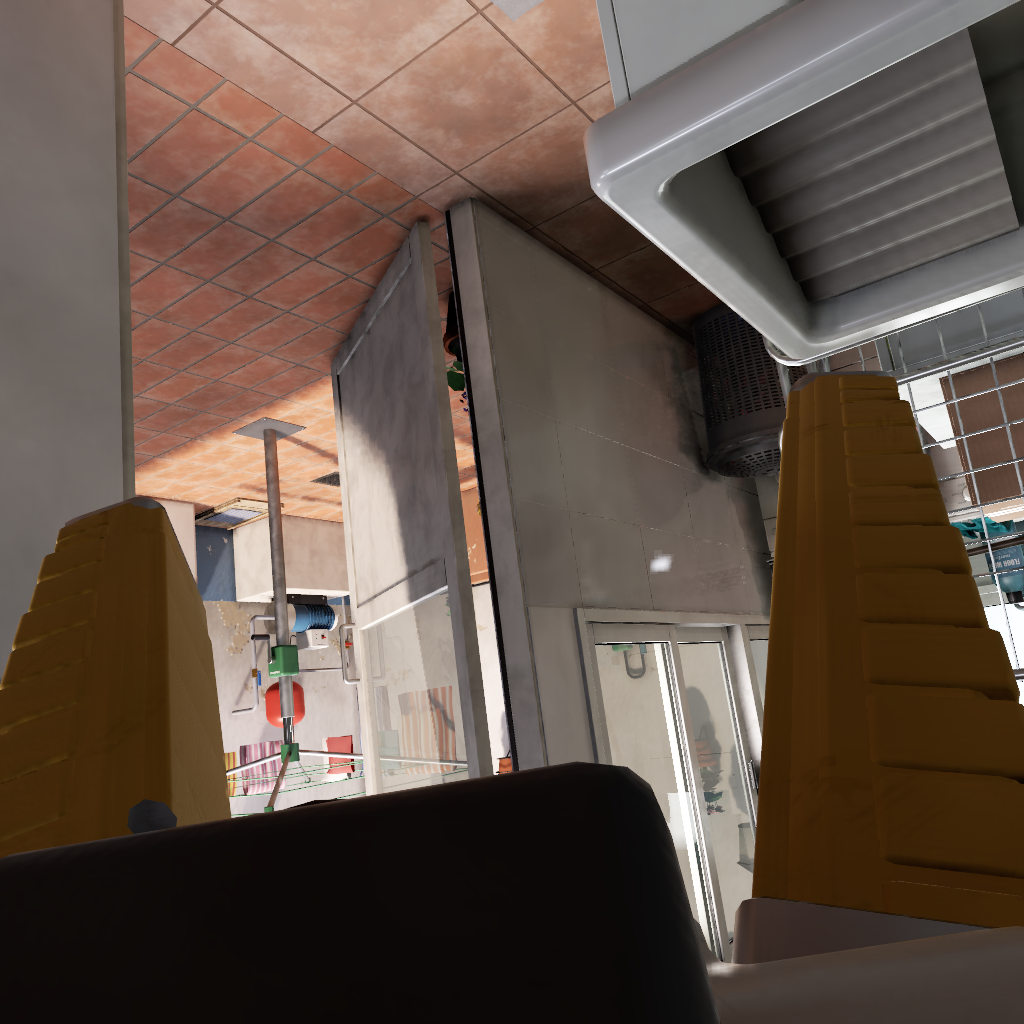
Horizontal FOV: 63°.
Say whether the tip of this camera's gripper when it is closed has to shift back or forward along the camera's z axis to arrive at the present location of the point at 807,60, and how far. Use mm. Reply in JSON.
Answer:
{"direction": "forward", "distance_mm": 449}

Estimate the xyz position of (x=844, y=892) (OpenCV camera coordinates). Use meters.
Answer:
(0.025, 0.028, 0.062)

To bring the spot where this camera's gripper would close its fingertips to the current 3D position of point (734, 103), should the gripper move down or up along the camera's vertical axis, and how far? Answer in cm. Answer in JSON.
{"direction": "up", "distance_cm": 31.6}

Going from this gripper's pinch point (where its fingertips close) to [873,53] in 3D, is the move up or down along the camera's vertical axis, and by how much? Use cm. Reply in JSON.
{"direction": "up", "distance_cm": 33.2}

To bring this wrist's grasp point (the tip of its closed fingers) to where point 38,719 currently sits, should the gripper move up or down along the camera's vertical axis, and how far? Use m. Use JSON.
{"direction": "down", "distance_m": 0.028}

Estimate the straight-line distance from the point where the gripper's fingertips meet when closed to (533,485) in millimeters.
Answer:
1870

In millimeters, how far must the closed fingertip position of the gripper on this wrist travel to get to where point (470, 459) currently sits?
4172

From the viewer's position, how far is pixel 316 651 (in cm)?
540.0

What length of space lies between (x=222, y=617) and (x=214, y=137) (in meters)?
3.559

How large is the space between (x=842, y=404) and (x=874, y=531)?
0.044 metres

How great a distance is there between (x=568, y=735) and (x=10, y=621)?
48.16 inches

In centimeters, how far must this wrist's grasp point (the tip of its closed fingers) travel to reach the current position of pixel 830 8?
62.2

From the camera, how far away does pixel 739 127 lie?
670 millimetres

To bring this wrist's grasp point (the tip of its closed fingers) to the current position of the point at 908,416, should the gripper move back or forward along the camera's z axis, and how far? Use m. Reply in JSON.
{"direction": "back", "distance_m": 0.038}

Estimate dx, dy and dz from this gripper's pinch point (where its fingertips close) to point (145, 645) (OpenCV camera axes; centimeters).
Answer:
(-4.5, 2.1, -5.3)

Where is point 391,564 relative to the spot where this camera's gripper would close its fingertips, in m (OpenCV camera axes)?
(-0.343, 0.155, 2.246)

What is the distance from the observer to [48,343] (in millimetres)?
1117

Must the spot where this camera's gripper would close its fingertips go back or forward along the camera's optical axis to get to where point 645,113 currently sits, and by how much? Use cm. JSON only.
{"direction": "forward", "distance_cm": 52.5}

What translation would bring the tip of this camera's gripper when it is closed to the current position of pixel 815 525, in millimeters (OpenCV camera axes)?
(46, 5, -60)

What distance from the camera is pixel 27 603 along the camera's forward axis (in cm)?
101.7
